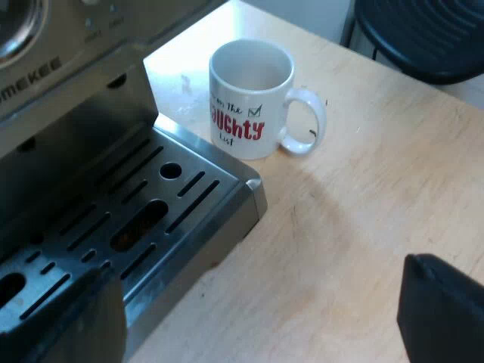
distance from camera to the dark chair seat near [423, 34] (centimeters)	93.7
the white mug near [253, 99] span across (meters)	0.104
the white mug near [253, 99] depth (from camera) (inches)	16.0
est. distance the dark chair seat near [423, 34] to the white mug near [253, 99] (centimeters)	67.8
